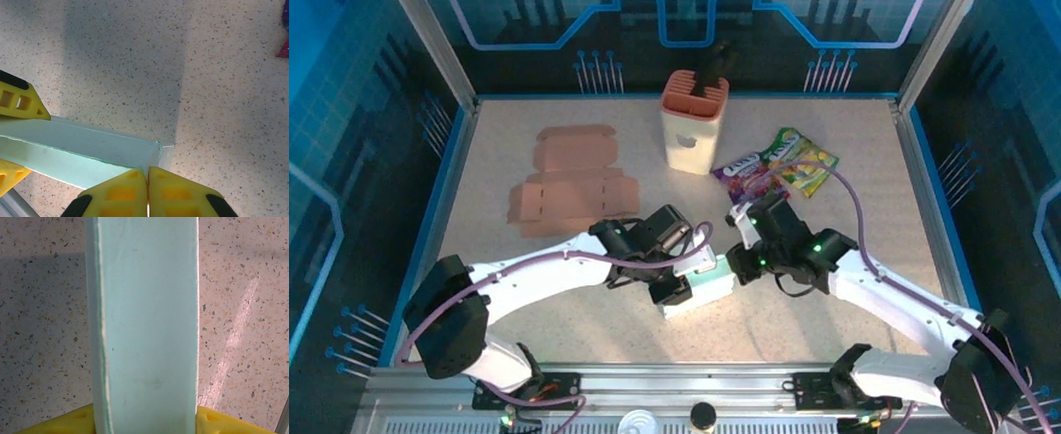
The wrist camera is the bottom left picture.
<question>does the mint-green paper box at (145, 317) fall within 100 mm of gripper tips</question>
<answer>yes</answer>
